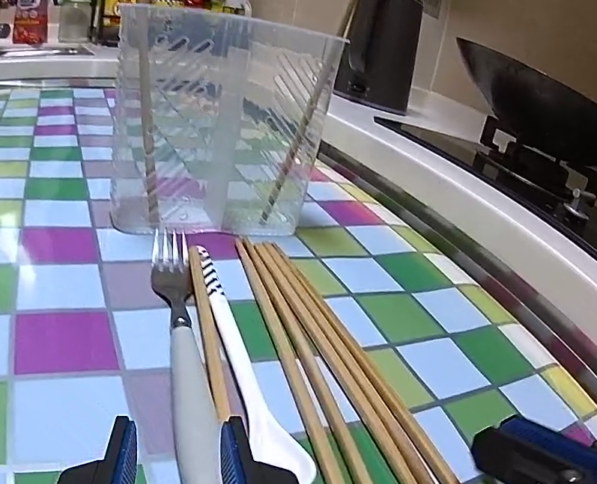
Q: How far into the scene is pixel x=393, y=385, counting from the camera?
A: Roughly 0.228 m.
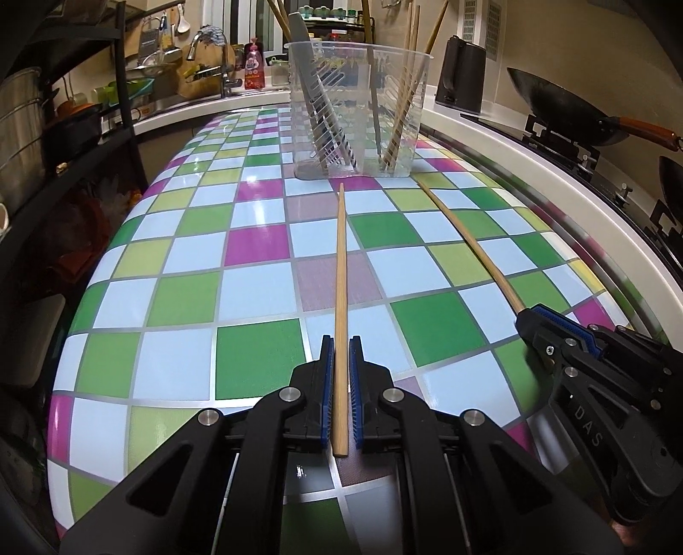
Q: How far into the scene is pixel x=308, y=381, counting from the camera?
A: Roughly 0.088 m.
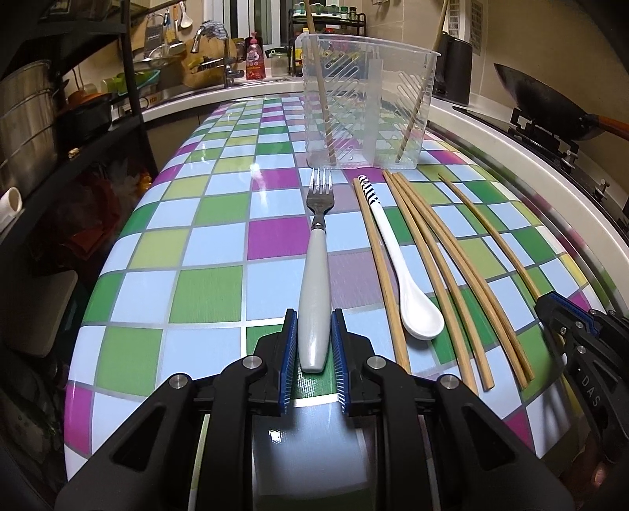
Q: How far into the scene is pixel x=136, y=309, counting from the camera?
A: Roughly 0.126 m.
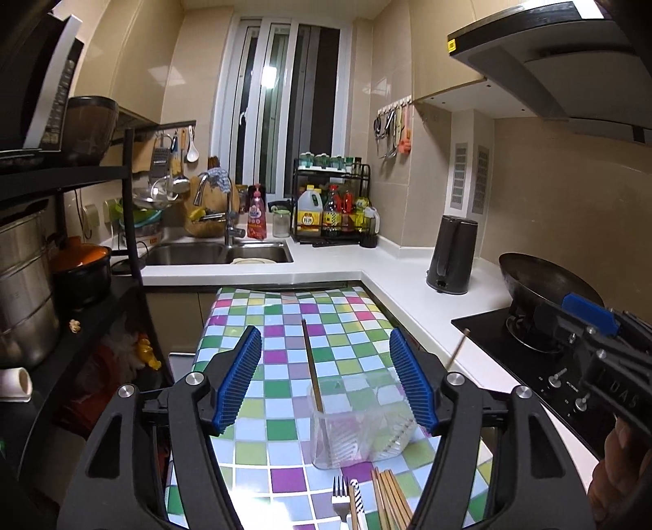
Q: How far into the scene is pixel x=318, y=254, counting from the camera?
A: Roughly 1.072 m.
